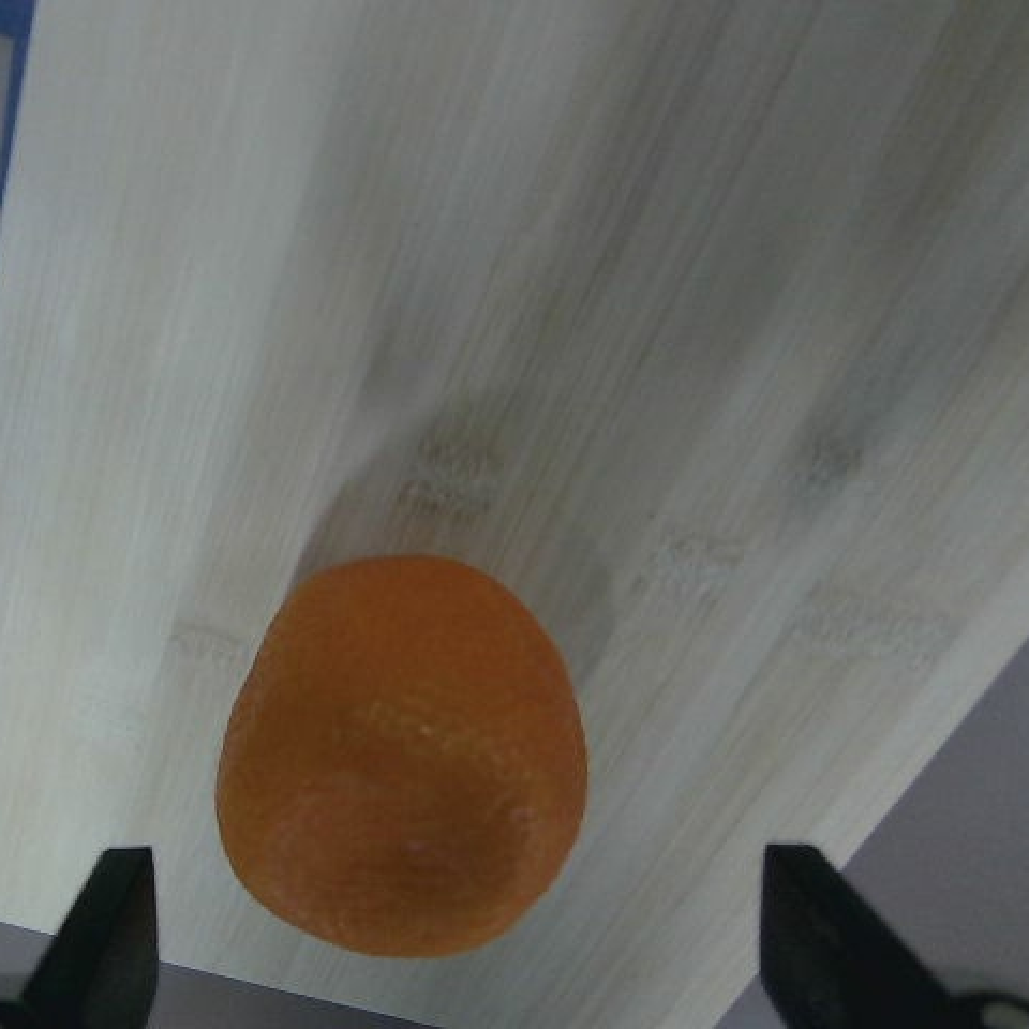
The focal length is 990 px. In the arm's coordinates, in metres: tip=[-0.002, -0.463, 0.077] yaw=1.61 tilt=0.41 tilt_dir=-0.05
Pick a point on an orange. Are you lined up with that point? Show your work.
Orange: at (401, 787)
Where the gripper would land: (448, 860)
Error right in the image ≈ -0.008 m
Error up in the image ≈ 0.012 m
Image right, in the arm's axes = (cos(yaw), sin(yaw)) = (cos(1.61), sin(1.61)) = (-0.039, 0.999)
Image up, in the arm's axes = (-sin(yaw), cos(yaw)) = (-0.999, -0.039)
Move = error right × image right + error up × image up = -0.008 × (-0.039, 0.999) + 0.012 × (-0.999, -0.039) = (-0.012, -0.008) m
Goal = tip + move = (-0.002, -0.463) + (-0.012, -0.008) = (-0.014, -0.471) m
Distance to move = √((-0.012)² + (-0.008)²) = 0.014 m
Lined up (within 0.02 m)? 0.014 < 0.02, so yes
